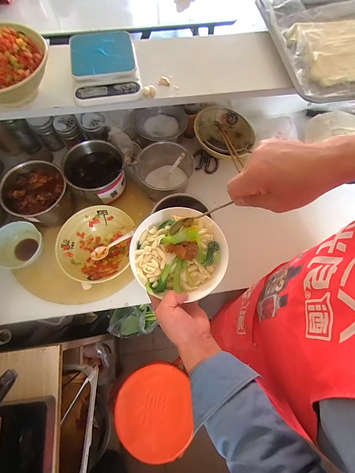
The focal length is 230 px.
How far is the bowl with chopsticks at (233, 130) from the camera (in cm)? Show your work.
Edge pixels: (194, 132), (254, 132)
Real size ~ 19.1 cm
Size in pixels = 254 - 194 = 60 px
Distance = focal length * real size / size in pixels = 230 * 19.1 / 60 = 73.2 cm
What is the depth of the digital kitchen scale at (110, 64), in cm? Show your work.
Edge pixels: (105, 31), (105, 104)
Real size ~ 15.7 cm
Size in pixels = 104 - 31 = 73 px
Distance = focal length * real size / size in pixels = 230 * 15.7 / 73 = 49.5 cm
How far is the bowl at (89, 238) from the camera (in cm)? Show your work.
Edge pixels: (55, 245), (129, 245)
Real size ~ 18.8 cm
Size in pixels = 129 - 55 = 74 px
Distance = focal length * real size / size in pixels = 230 * 18.8 / 74 = 58.4 cm
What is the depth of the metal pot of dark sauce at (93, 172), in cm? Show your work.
Edge pixels: (61, 170), (125, 170)
Real size ~ 16.9 cm
Size in pixels = 125 - 61 = 64 px
Distance = focal length * real size / size in pixels = 230 * 16.9 / 64 = 60.7 cm
